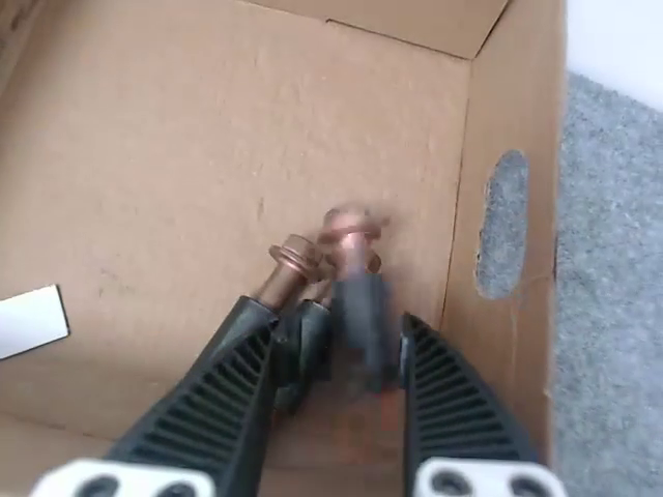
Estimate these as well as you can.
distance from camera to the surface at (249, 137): 17.5 cm
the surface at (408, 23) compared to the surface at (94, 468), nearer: The surface at (94, 468)
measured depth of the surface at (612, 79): 21.4 cm
